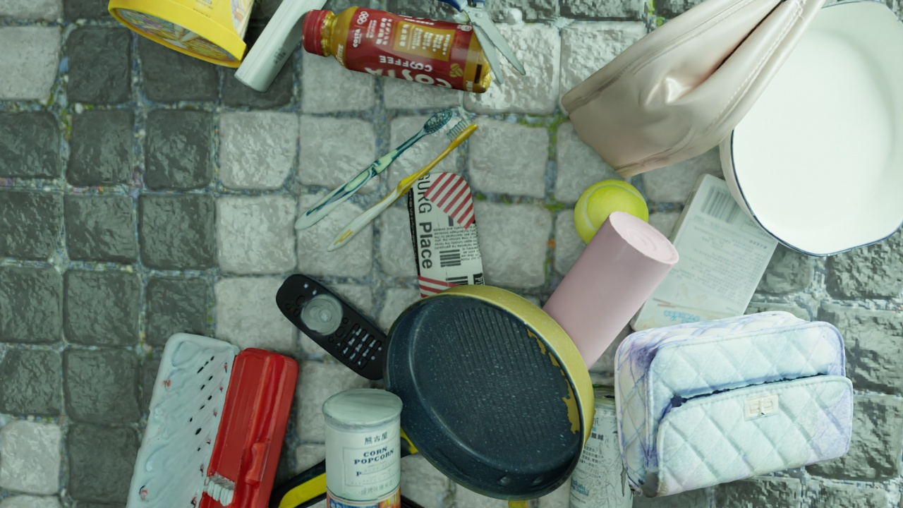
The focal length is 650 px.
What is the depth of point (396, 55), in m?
0.567
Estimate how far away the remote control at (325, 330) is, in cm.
63.8
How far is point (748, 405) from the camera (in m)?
0.513
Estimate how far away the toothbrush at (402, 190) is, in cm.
62.6
